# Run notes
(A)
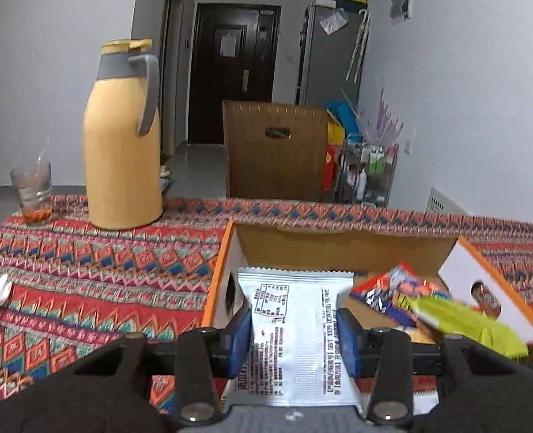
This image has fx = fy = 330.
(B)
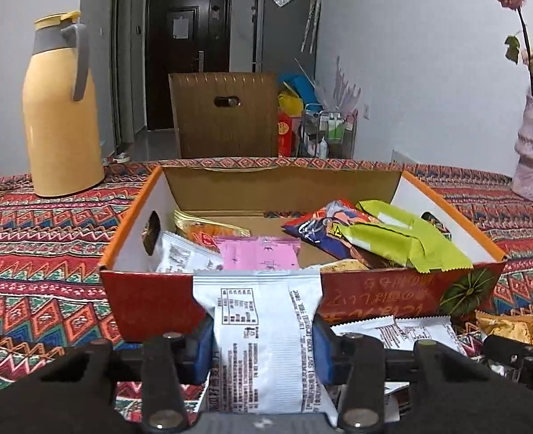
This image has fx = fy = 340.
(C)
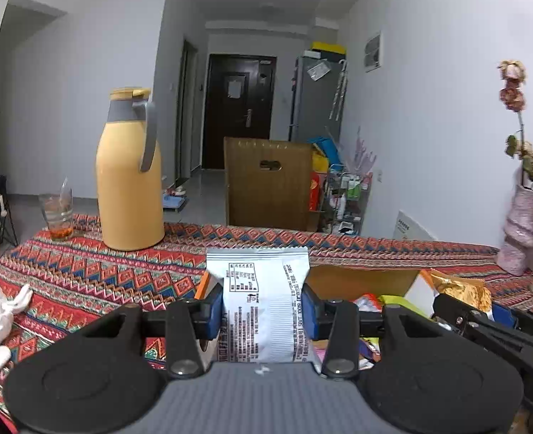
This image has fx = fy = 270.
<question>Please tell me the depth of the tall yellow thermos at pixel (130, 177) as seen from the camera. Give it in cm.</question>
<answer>43.3</answer>
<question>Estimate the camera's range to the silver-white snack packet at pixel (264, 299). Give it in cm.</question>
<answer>12.4</answer>
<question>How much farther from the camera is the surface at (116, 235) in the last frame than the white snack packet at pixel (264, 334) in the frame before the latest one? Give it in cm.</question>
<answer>33.6</answer>
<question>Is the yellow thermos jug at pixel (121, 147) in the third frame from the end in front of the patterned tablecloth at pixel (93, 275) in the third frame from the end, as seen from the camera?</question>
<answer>no</answer>
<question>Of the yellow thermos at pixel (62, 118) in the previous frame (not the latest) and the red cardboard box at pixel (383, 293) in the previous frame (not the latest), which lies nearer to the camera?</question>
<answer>red cardboard box</answer>
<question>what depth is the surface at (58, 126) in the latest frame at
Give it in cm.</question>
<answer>225.0</answer>
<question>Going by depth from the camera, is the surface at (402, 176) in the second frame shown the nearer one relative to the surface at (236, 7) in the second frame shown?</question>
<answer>yes</answer>
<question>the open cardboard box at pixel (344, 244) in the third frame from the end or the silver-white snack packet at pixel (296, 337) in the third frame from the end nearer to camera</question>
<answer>silver-white snack packet</answer>
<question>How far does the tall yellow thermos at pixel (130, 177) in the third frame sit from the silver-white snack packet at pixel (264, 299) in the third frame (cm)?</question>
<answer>40.8</answer>
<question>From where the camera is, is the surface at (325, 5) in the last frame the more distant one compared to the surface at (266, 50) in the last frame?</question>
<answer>no</answer>
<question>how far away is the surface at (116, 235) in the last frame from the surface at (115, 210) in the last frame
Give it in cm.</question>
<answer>4.8</answer>
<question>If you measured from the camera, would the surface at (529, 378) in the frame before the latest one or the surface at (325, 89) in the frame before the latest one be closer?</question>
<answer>surface at (529, 378) in the frame before the latest one</answer>
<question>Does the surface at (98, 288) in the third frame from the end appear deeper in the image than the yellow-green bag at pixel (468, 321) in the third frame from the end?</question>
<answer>yes</answer>
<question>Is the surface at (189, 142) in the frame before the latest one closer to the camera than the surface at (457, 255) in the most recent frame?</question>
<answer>no</answer>
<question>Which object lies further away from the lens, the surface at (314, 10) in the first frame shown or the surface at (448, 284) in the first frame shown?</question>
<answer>surface at (314, 10) in the first frame shown</answer>
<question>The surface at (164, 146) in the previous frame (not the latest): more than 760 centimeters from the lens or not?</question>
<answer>no</answer>
